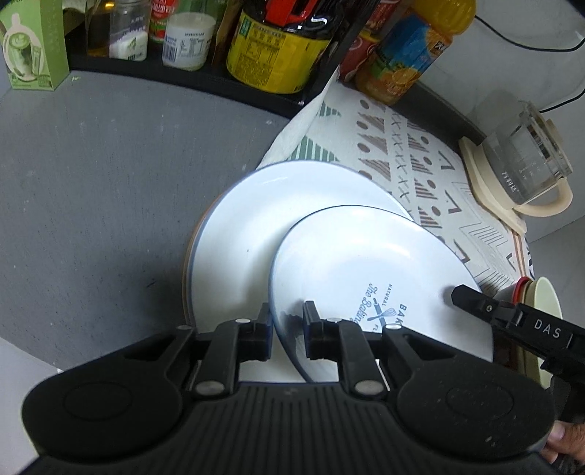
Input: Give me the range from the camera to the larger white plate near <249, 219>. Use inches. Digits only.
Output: 6.9
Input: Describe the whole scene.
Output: A black gripper is at a white plate with a blue design, which is over another white dish on a grey surface. Bottles and containers stand on a dark shelf along the top, and a patterned cloth or paper lies to the right. A clear jug with a cream handle and base is near the right edge.
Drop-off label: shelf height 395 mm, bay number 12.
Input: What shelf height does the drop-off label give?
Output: The label gives a shelf height of 395 mm.
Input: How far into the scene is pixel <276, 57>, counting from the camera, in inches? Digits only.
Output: 8.5
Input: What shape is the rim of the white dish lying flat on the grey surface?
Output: Round, like a circle
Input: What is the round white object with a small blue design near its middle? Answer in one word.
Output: Plate
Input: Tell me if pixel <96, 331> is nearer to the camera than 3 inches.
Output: no
